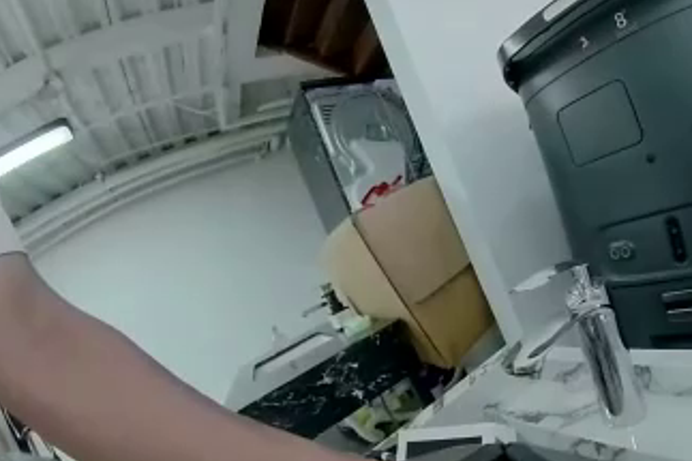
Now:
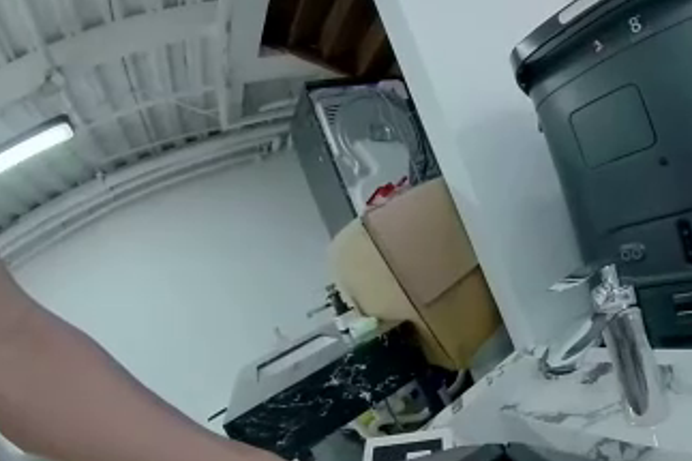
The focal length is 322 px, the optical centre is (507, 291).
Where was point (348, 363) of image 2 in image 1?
[340, 362]
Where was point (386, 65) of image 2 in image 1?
[381, 64]
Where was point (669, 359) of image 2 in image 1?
[646, 359]
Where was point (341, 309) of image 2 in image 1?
[336, 308]
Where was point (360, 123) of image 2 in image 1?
[356, 122]
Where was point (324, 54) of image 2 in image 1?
[321, 53]
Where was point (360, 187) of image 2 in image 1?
[356, 186]
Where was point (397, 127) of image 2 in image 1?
[393, 126]
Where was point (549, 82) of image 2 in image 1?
[537, 80]
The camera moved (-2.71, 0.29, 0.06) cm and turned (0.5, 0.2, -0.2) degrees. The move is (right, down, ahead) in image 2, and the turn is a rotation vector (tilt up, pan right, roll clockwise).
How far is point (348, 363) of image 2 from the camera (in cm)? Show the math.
Match in image 1: (340, 362)
Lens distortion: too large to triangulate
Depth ≈ 71.9 cm
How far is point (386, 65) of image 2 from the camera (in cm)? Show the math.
Match in image 1: (381, 64)
Lens distortion: too large to triangulate
Depth ≈ 206.6 cm
